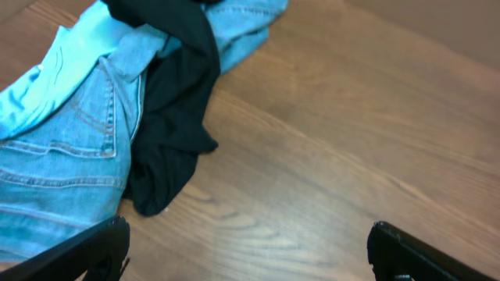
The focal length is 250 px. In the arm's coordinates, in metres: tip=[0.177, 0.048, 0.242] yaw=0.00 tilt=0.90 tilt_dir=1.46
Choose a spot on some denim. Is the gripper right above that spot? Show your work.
Denim: at (65, 160)
Where the gripper would land: (221, 249)
Offset right in the picture ≈ -0.188 m
Offset up in the picture ≈ 0.090 m
Picture right, in the arm's axes = (cos(yaw), sin(yaw)) = (cos(0.00), sin(0.00)) = (1.000, 0.000)
Picture up, in the arm's axes = (-sin(yaw), cos(yaw)) = (0.000, 1.000)
Move = offset right × picture right + offset up × picture up = -0.188 × (1.000, 0.000) + 0.090 × (0.000, 1.000) = (-0.188, 0.090) m
Target = tip + move = (0.177, 0.048) + (-0.188, 0.090) = (-0.011, 0.138) m
Distance to move = √((-0.188)² + 0.090²) = 0.208 m
Lined up (within 0.02 m)? 0.208 ≥ 0.02, so no
